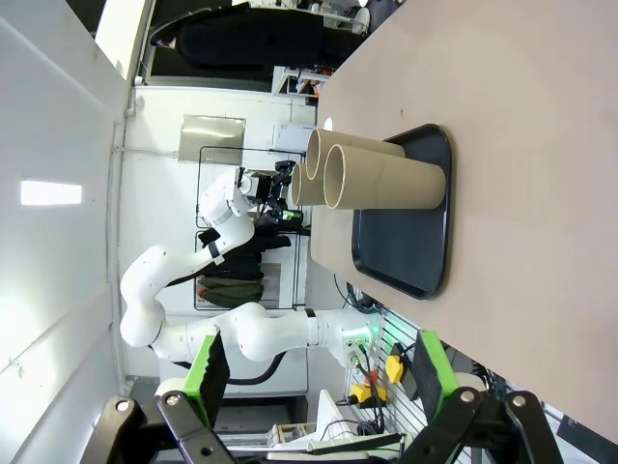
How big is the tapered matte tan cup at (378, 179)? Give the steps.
Real size ≈ 17.0 cm
Edge pixels: (325, 176), (444, 184)
Size in pixels = √((444 − 325)² + (184 − 176)²) = 119 px
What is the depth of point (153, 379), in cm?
427.7
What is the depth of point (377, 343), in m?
0.956
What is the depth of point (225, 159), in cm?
406.8
